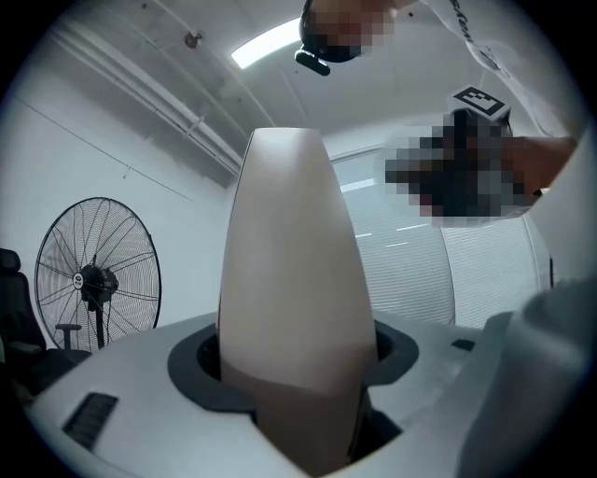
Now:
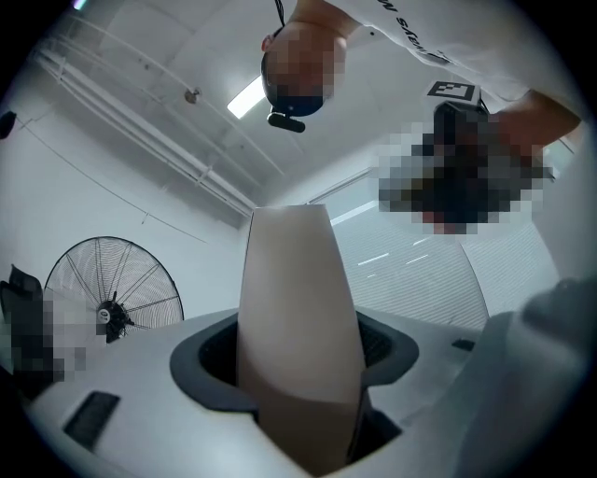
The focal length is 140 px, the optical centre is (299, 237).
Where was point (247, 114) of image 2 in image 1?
[252, 65]
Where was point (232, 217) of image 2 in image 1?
[220, 175]
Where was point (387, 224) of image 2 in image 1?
[382, 204]
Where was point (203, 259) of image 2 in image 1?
[187, 217]
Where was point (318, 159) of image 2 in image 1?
[321, 125]
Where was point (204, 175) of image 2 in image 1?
[194, 126]
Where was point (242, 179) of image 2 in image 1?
[235, 135]
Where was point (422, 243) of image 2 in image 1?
[406, 230]
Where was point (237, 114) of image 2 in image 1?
[241, 64]
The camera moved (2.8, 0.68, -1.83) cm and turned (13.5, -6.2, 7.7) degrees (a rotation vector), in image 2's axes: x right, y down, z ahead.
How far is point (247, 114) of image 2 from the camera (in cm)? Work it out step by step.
Same point in image 1: (252, 65)
Lens distortion: too large to triangulate
Depth by eye ≈ 178.5 cm
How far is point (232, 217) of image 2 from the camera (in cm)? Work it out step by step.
Same point in image 1: (220, 175)
Lens distortion: too large to triangulate
Depth by eye ≈ 250.2 cm
